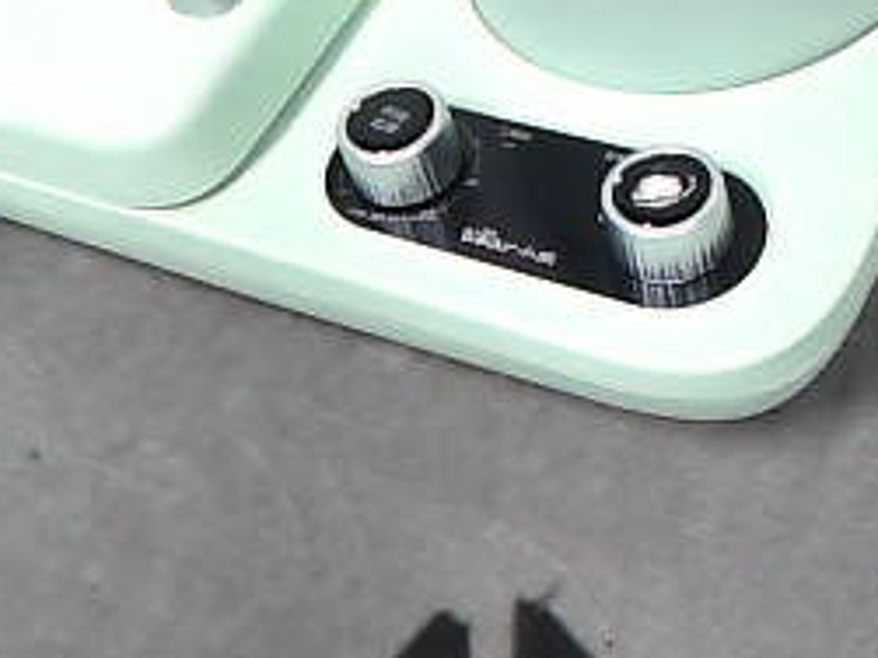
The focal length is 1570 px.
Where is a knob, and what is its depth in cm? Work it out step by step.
Pixel: (397, 141)
Edges: (374, 91), (429, 201)
Apparent size = √((429 - 374)² + (201 - 91)²) = 123 px
Physical size ≈ 3.6 cm
Depth = focal length · physical size / apparent size = 1570 · 3.6 / 123 = 46.0 cm
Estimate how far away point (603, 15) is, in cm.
44.3
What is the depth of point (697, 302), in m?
0.41
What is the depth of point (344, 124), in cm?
45.0
